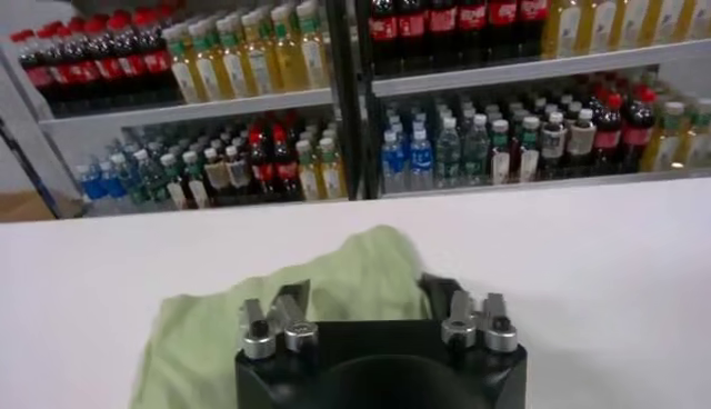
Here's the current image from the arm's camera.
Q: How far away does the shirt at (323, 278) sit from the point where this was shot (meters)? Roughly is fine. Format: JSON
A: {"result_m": 0.25}
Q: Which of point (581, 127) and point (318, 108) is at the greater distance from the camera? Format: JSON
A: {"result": "point (318, 108)"}
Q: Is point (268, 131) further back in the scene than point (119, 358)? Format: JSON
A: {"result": true}
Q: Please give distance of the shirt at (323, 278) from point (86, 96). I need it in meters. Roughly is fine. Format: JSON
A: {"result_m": 1.16}
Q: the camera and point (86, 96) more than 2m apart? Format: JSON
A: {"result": false}
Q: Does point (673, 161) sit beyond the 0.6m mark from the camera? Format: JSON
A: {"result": true}
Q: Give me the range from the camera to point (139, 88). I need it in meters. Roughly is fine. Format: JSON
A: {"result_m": 1.02}
